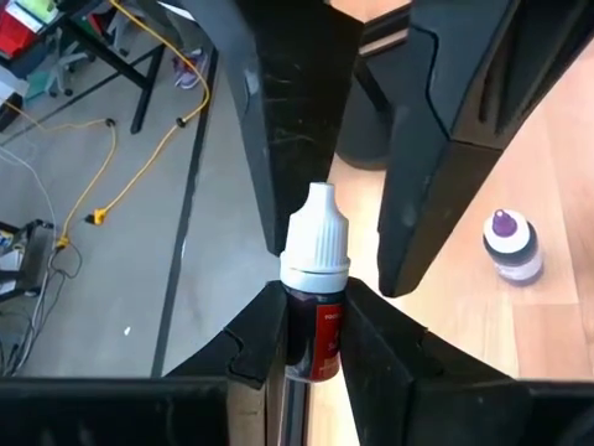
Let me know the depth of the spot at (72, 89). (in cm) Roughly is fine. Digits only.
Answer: 374
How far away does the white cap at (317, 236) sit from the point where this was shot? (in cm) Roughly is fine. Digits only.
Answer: 10
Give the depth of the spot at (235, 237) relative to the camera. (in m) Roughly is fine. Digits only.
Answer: 1.79
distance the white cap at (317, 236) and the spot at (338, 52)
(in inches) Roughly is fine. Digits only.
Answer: 2
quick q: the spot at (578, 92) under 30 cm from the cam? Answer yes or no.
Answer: no
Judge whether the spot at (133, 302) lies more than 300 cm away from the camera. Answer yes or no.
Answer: no
